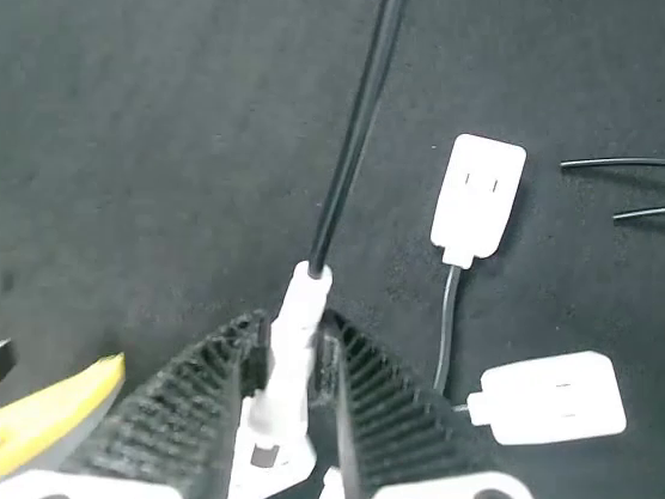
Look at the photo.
Pick the nearer of the white plug near x=281, y=377 and the point at x=104, y=322.
A) the white plug near x=281, y=377
B) the point at x=104, y=322
A
Say which is more distant from the camera: the point at x=325, y=430 or the point at x=152, y=427.
A) the point at x=152, y=427
B) the point at x=325, y=430
B
Determine the distance from the point at x=623, y=135 to the white plug near x=281, y=377.
A) 19 cm
B) 34 cm
C) 6 cm
D) 11 cm
A
